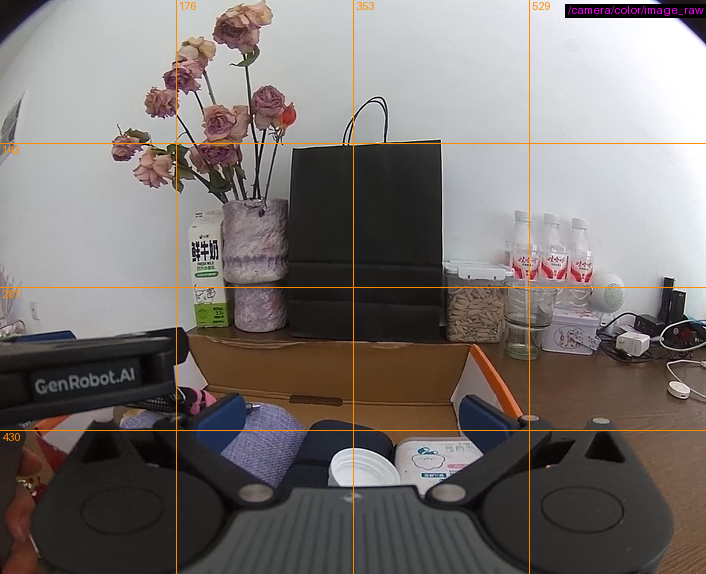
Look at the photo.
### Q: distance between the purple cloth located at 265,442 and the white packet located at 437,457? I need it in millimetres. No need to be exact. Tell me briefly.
It's about 118 mm.

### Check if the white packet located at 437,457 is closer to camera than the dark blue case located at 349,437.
Yes

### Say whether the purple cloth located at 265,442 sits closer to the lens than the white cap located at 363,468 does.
No

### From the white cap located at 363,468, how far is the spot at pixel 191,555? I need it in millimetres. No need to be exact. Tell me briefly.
About 159 mm, straight-line.

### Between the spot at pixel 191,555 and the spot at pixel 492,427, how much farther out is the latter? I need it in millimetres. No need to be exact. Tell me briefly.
Depth difference is 65 mm.

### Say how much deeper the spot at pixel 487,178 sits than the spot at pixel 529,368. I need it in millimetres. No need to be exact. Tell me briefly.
120 mm, approximately.

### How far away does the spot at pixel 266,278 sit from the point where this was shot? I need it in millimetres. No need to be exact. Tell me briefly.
I'd say 559 mm.

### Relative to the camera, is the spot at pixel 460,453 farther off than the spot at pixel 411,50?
No

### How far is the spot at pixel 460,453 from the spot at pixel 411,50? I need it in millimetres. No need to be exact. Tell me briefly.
698 mm

